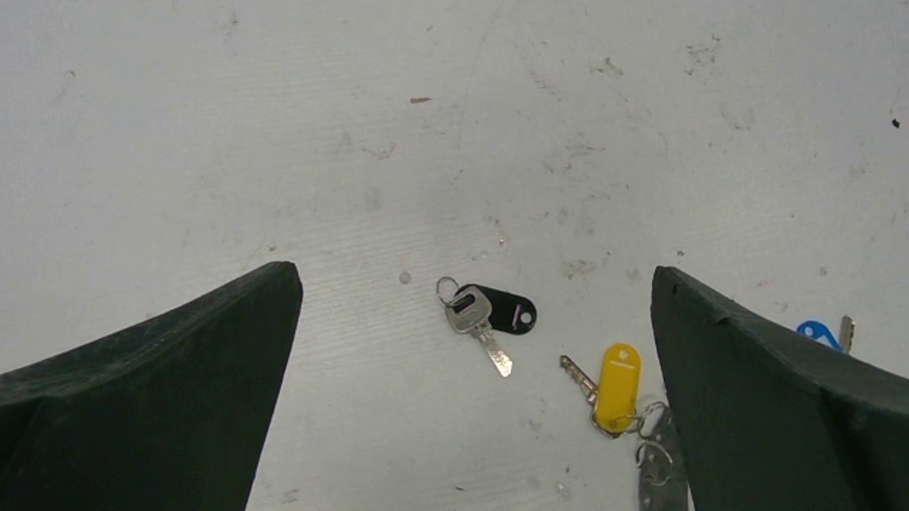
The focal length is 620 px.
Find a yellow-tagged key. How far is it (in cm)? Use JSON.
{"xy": [621, 358], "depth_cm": 35.5}
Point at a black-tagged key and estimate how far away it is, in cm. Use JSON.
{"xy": [513, 319], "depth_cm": 35.3}
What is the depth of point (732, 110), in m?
0.408
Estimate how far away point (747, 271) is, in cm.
38.0
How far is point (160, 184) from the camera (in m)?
0.350
